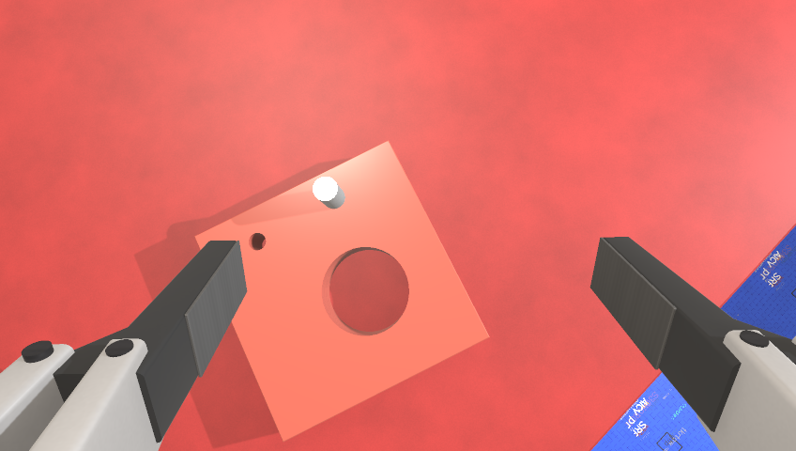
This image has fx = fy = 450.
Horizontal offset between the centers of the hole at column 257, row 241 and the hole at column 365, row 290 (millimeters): 70
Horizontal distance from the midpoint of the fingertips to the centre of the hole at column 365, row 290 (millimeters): 32
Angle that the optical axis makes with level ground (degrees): 82
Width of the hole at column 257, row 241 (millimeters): 10
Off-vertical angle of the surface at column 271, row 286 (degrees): 90
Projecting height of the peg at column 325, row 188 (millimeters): 25
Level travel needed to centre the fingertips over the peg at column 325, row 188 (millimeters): 67
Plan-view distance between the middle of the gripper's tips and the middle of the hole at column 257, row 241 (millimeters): 96
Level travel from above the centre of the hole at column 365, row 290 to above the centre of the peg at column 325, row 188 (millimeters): 57
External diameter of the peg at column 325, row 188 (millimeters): 13
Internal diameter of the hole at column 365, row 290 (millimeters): 50
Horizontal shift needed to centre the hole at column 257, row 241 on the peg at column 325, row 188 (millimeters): 51
